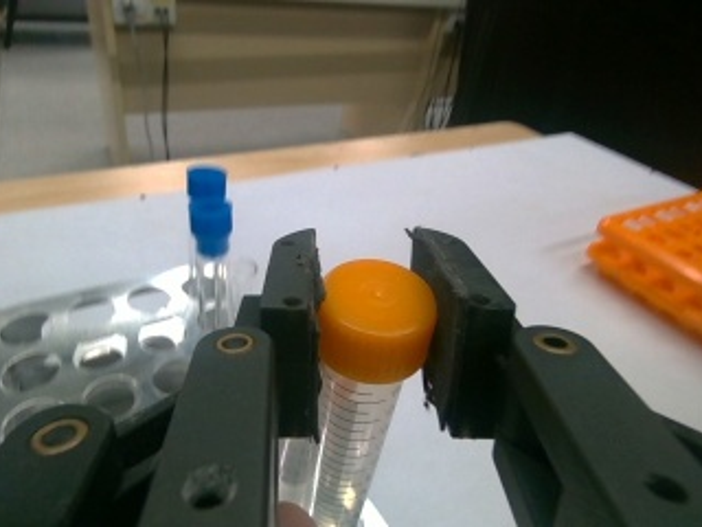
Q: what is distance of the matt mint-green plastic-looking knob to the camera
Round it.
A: I don't see a matt mint-green plastic-looking knob.
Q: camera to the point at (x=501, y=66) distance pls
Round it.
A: About 146 cm.
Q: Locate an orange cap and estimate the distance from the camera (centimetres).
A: (x=376, y=319), 9 cm
